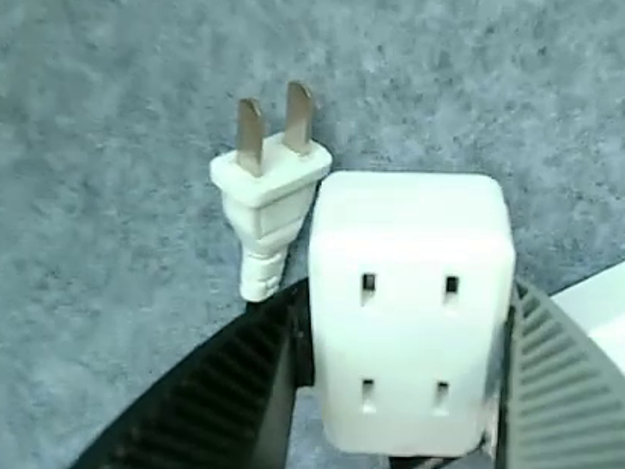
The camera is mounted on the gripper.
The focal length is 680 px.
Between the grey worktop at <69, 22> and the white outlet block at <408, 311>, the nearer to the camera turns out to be the white outlet block.
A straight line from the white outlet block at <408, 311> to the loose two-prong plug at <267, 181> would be 4.1 cm long.
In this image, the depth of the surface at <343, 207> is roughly 11.6 cm.
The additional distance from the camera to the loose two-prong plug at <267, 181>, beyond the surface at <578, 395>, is 4.3 cm.
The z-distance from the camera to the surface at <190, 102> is 14.4 cm.
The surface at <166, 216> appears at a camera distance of 15.9 cm.
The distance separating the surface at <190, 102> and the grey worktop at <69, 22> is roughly 2.7 cm.
